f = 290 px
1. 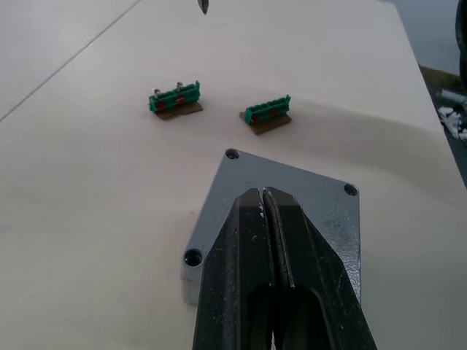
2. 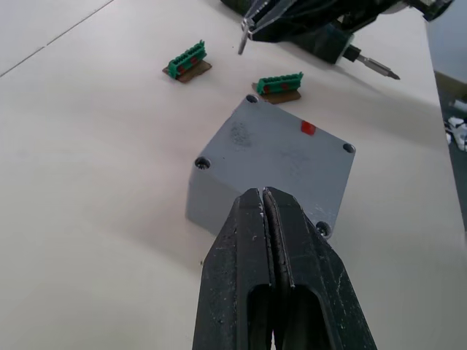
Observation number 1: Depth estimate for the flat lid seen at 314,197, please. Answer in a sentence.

The flat lid seen at 314,197 sits 14.0 centimetres from the camera.

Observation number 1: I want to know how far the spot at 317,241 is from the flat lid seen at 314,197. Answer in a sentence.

Measured point to point, the spot at 317,241 and the flat lid seen at 314,197 are 7.5 centimetres apart.

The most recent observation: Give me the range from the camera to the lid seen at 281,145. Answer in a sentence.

The camera is separated from the lid seen at 281,145 by 15.8 centimetres.

